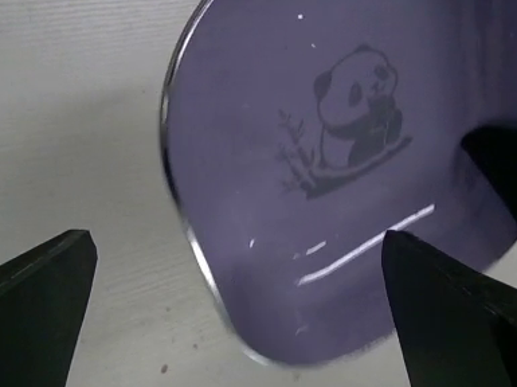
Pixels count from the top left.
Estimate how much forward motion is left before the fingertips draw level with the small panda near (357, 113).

2.3 inches

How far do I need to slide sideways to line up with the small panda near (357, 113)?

1.7 inches to the right

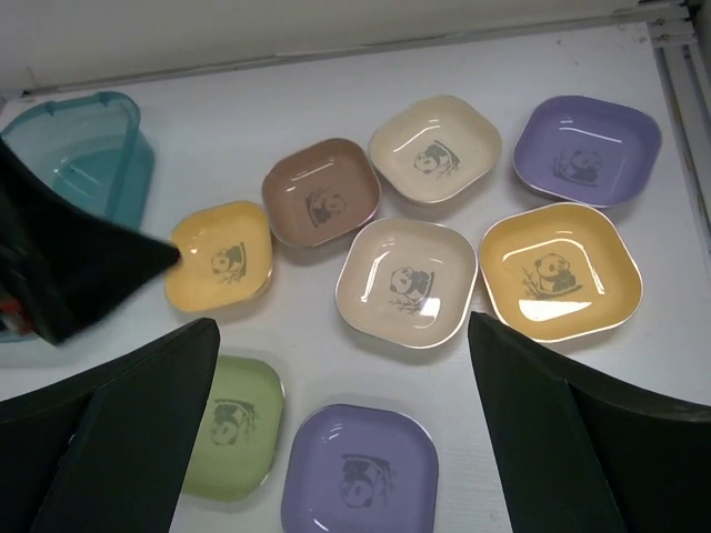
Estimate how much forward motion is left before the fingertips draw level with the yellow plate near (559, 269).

8.8 inches

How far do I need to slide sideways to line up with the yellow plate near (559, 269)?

8.9 inches to the right

